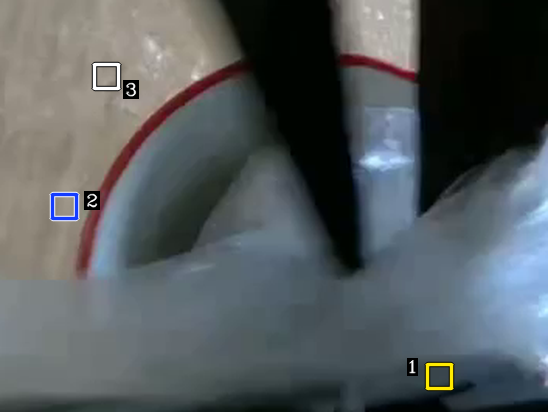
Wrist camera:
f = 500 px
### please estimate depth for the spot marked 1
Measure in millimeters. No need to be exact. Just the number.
61

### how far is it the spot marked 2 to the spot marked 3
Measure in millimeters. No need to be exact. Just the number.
43

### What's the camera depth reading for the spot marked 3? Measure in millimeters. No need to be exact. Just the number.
164

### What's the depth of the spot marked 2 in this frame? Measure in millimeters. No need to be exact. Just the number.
158

